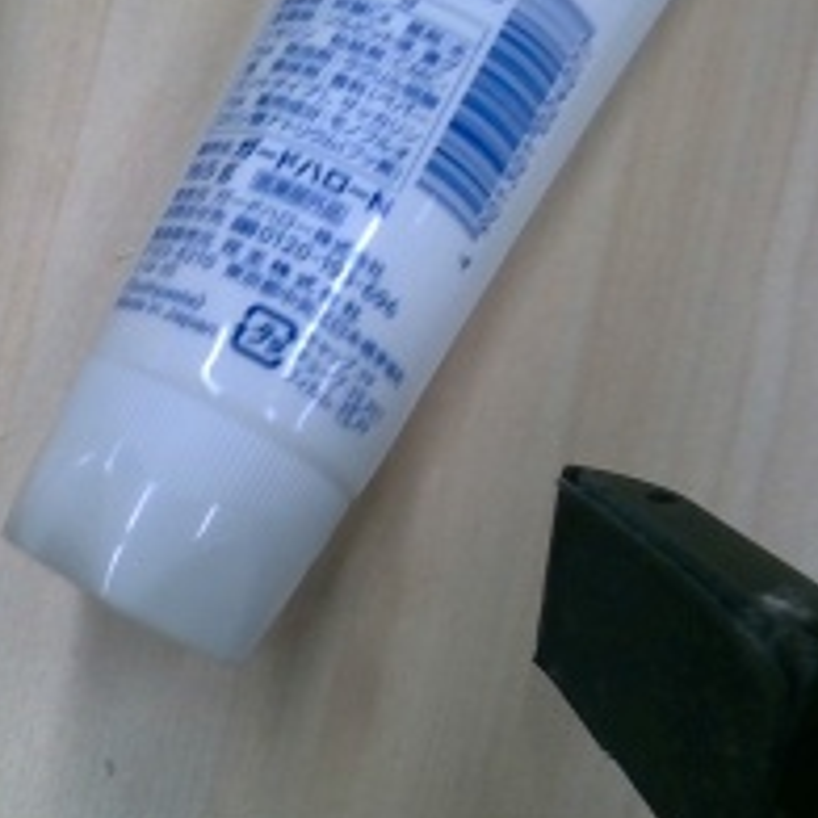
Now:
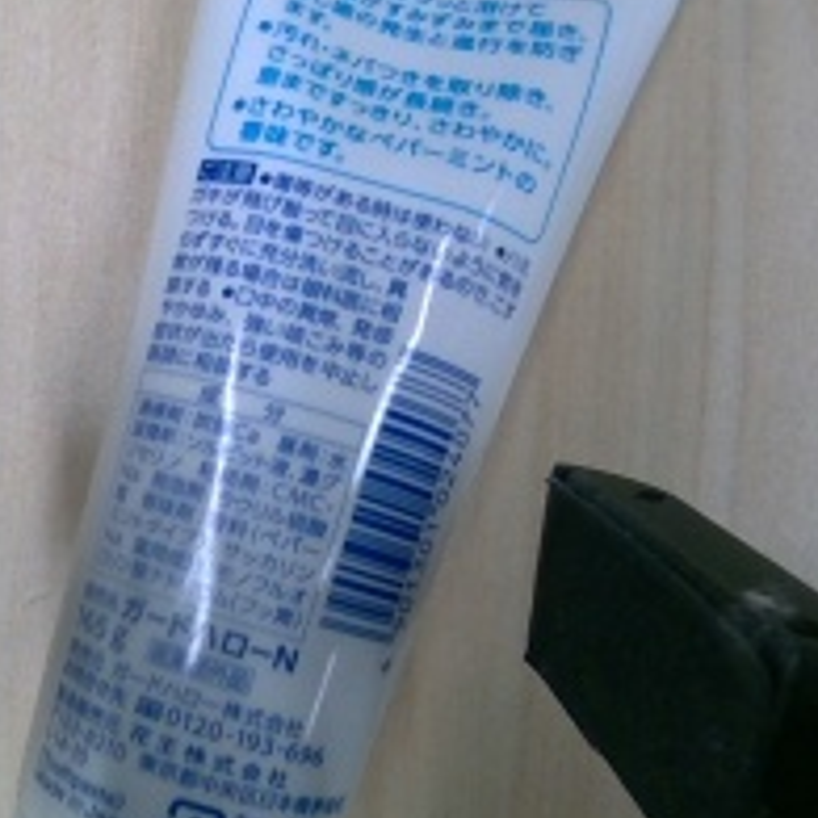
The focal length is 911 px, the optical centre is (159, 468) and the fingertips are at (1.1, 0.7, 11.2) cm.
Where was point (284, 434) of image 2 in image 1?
[414, 20]
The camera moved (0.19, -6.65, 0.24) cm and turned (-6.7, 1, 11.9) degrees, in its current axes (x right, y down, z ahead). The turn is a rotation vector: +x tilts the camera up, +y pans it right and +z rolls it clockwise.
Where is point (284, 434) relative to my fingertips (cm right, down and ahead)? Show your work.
Match in image 1: (414, 20)
Lens distortion: small
With the camera's turn undone = (414, 20) rotated by (6.7, -1, -11.9) degrees = (299, -164)
Parallax in y = -164 − 434 = -598 px
Pixels from centre = -164 − 468 = -632 px
Depth = (focal length × move down − pixels from centre × move ahead) ÷ parallax = (911 × (-6.65) − (-632) × 0.24) ÷ (-598) = (-6058.15 − (-151.68)) ÷ (-598) = -5906.47 ÷ (-598) = 9.9 cm
Right of the camera = (x − centre x) × depth ÷ focal length = (284 − 159) × 9.9 ÷ 911 = 1.4 cm
Down from the camera = (y − centre y) × depth ÷ focal length = (434 − 468) × 9.9 ÷ 911 = -0.4 cm
From the fingertips = (right, down, depth) − fingertips = (1.4, -0.4, 9.9) − (1.1, 0.7, 11.2) = (0.3, -1.1, -1.3) cm
Would the fingertips close on that exact spot? maybe
